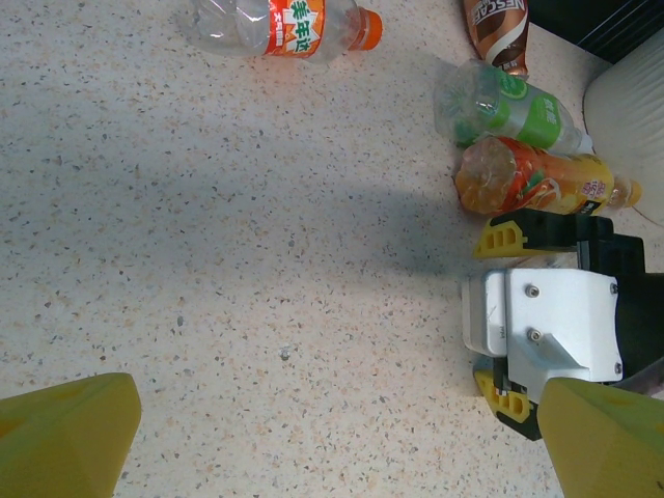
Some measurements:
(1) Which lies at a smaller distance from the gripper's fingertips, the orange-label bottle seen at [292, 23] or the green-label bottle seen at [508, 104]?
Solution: the orange-label bottle
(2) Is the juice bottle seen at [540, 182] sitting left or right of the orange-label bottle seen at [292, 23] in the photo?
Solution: right
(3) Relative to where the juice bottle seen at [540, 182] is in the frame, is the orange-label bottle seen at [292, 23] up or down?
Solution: up
